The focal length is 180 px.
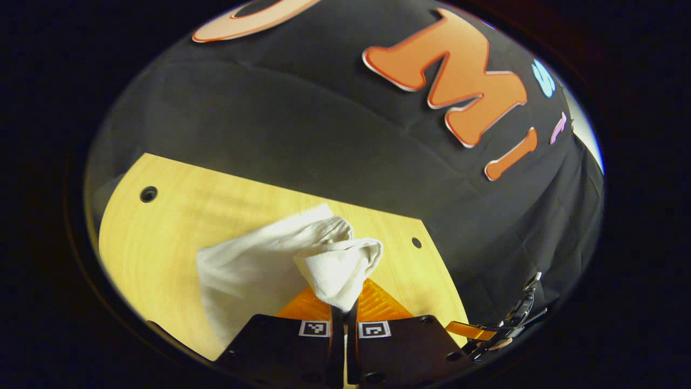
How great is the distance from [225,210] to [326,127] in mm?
313

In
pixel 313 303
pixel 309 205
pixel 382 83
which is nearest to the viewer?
pixel 313 303

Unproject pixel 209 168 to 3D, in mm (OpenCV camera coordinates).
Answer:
(-364, -88, 356)

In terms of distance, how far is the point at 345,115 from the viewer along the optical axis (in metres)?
0.276

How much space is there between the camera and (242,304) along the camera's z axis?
0.196 m

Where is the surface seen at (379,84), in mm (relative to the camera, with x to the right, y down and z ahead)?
(56, -209, 219)

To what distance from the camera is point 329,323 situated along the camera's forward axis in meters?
0.065

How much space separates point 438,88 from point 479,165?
28.0 cm

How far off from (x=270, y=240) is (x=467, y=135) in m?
0.488

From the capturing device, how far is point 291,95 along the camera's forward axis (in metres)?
0.238

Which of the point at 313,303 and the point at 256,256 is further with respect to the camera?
the point at 256,256

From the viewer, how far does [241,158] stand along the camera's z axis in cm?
35.0

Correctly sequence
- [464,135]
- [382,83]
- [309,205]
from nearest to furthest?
[382,83] → [464,135] → [309,205]

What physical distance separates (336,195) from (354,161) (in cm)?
15.4

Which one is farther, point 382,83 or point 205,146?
point 205,146

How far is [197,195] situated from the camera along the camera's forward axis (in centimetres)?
31.3

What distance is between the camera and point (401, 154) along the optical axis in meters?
0.350

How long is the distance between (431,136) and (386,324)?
0.356 meters

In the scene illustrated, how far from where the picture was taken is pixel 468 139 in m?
0.291

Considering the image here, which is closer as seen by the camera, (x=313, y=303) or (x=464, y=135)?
(x=313, y=303)

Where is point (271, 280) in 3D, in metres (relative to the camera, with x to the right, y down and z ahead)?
(-0.130, 0.167, 0.256)

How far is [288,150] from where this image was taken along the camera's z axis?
351 mm

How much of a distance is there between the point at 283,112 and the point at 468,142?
1.294 feet
